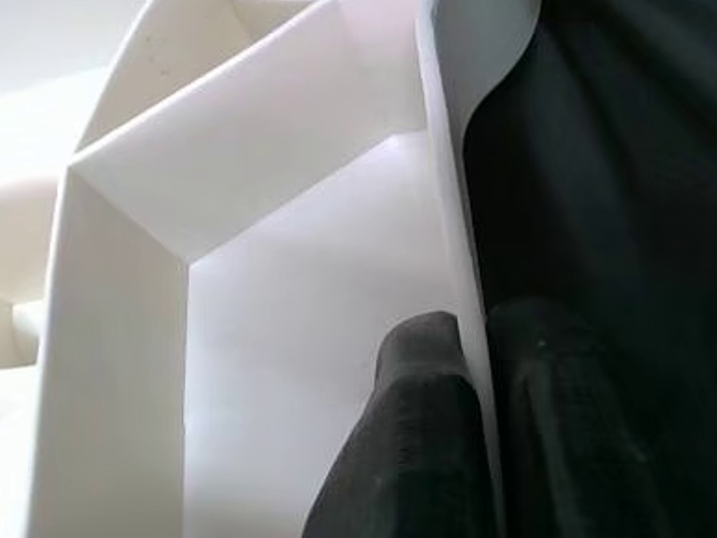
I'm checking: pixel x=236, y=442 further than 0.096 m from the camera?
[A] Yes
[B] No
A
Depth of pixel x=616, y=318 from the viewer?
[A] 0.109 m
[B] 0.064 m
A
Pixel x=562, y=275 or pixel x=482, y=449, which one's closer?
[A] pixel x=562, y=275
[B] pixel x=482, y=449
B
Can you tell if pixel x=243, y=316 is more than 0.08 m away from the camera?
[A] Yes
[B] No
A
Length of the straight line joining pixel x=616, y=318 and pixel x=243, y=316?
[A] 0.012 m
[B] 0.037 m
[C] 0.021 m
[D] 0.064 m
D
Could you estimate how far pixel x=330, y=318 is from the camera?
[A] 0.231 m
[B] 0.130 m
B
